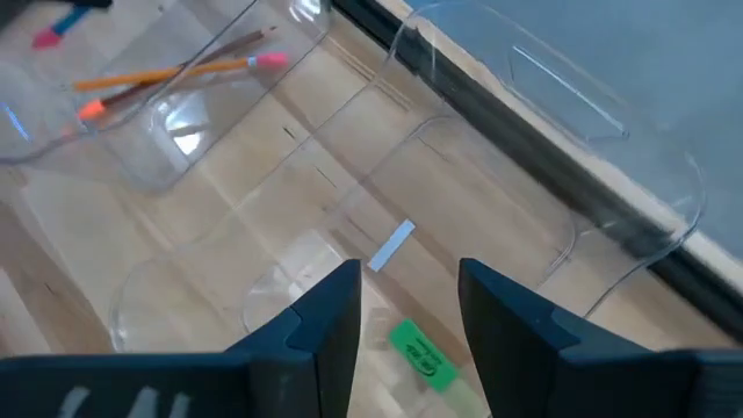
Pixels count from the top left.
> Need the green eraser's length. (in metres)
0.050 m
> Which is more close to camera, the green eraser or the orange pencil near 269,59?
the green eraser
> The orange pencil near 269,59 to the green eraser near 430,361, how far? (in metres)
0.279 m
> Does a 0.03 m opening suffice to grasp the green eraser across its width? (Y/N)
Y
